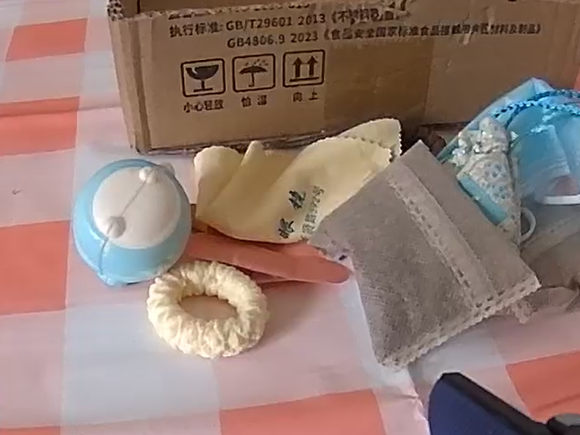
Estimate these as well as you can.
**Which direction would be a mistaken instruction for sliding from the cream scrunchie over to the grey pouch in this image, right or left?**
left

**Approaching the grey pouch to sweep it apart from the cream scrunchie: come at it from the left or right, in camera terms?**
left

**The round light-blue plush would fall on which page of a book spread, right or left, if the image is printed as-is?**
left

**In which direction, right or left, would the pink-and-white checked cloth at (4, 236) travel across the frame if it were brought toward the middle?**
right

